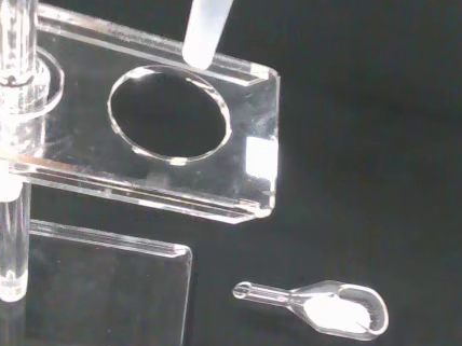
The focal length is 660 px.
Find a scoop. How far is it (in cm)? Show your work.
Location: (326, 307)
Edge pixels: (232, 290), (387, 317)
Span in pixels = √((387 − 232)² + (317 − 290)²) = 157 px
Actual span ≈ 10.6 cm
Depth = focal length × actual span / span in pixels = 660 × 10.6 / 157 = 44.6 cm
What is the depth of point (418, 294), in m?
0.481
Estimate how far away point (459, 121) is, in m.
0.598
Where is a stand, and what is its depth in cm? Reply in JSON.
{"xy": [249, 152], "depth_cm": 24.9}
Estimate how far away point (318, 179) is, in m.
0.504
